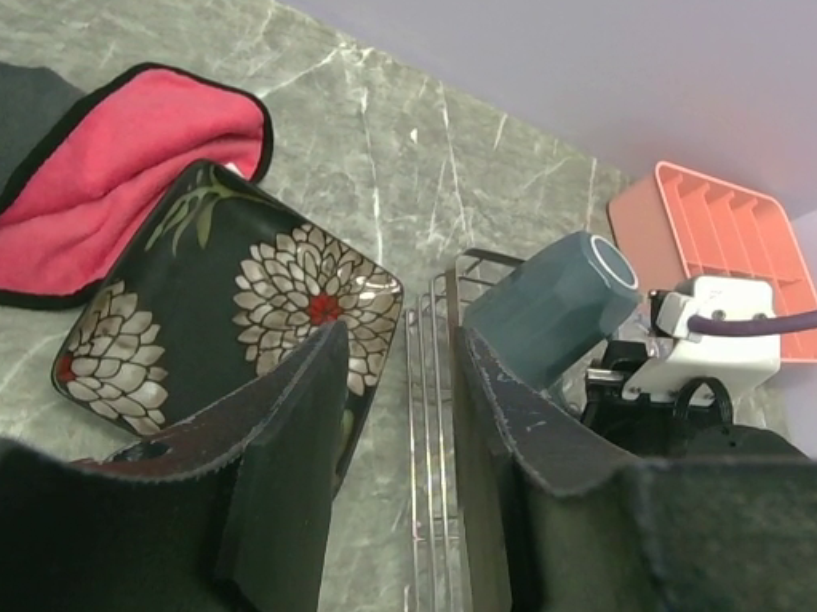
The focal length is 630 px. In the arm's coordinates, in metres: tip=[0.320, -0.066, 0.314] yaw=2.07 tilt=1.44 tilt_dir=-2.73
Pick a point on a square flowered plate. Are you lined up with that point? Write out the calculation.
Square flowered plate: at (226, 277)
Where the gripper would land, going straight down: (122, 503)
Error right in the image ≈ 0.029 m
Error up in the image ≈ 0.154 m
Image right, in the arm's axes = (cos(yaw), sin(yaw)) = (cos(2.07), sin(2.07)) = (-0.479, 0.878)
Image up, in the arm's axes = (-sin(yaw), cos(yaw)) = (-0.878, -0.479)
Move = error right × image right + error up × image up = 0.029 × (-0.479, 0.878) + 0.154 × (-0.878, -0.479) = (-0.149, -0.048) m
Goal = tip + move = (0.320, -0.066) + (-0.149, -0.048) = (0.171, -0.114) m
Length of the move = √((-0.149)² + (-0.048)²) = 0.157 m
Lined up (within 0.02 m)? 0.157 ≥ 0.02, so no
